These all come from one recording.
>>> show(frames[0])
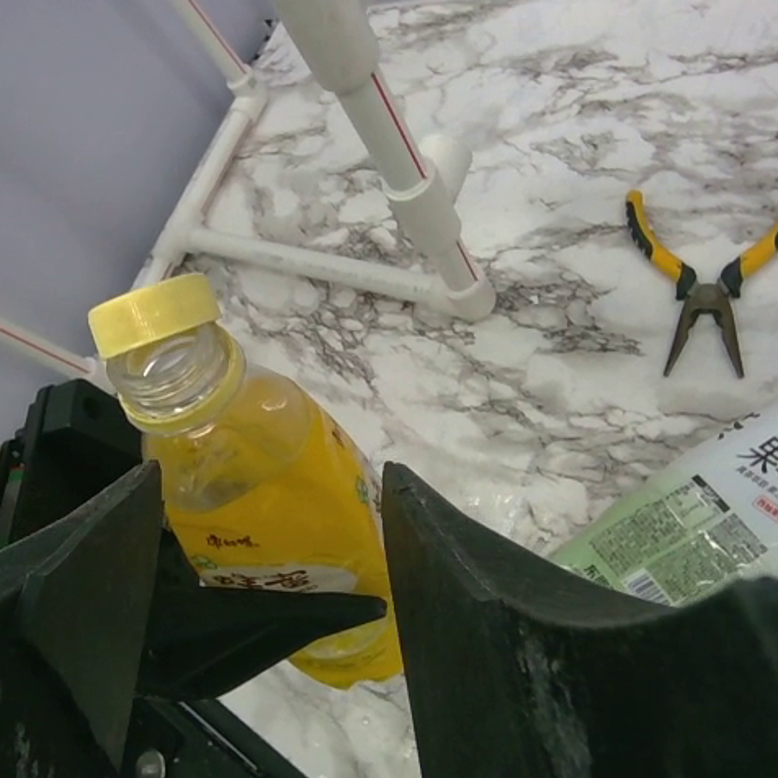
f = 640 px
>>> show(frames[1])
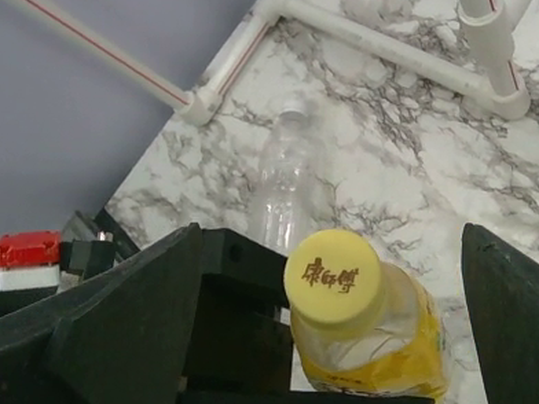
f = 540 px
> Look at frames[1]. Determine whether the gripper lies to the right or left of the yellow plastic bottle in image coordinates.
left
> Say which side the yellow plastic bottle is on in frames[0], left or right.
left
